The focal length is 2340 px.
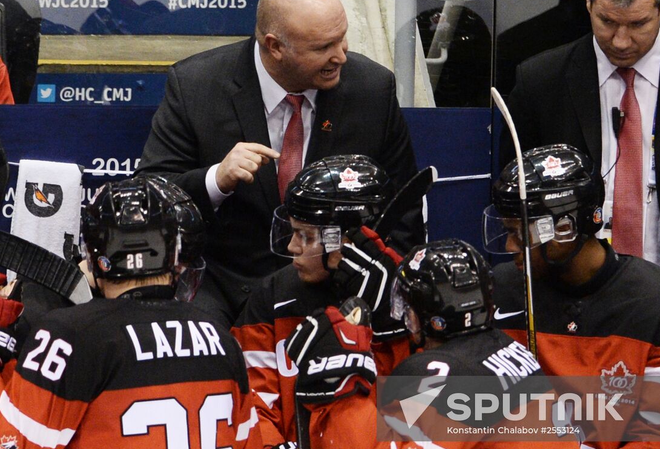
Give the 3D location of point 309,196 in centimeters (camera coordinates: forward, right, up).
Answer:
(686, -6, 8)

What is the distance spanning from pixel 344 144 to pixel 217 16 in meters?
1.59

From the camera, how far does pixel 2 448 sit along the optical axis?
202 inches

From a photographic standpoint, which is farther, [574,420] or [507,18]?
[507,18]

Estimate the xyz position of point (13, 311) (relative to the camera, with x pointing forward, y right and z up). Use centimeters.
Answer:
(567, -77, -21)

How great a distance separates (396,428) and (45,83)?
4051 millimetres

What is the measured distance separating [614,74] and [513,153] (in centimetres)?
47

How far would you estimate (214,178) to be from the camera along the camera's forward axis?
7471mm

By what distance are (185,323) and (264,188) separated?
2.56 meters

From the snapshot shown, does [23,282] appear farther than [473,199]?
No

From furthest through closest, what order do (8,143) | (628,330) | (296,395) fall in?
(8,143), (628,330), (296,395)

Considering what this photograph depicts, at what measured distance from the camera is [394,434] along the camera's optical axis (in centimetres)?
557

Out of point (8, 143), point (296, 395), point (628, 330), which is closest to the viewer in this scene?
point (296, 395)

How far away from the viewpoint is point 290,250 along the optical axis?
274 inches

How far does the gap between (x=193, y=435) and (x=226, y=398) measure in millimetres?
157

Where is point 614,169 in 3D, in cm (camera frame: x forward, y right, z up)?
(834, 101, 20)

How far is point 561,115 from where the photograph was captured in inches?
330

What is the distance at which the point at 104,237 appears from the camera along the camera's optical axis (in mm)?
5442

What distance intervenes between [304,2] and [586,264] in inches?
58.1

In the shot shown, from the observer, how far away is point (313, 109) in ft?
26.4

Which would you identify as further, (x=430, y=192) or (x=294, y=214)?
(x=430, y=192)

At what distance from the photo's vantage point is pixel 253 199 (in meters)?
7.86

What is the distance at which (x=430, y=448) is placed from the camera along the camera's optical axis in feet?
17.6
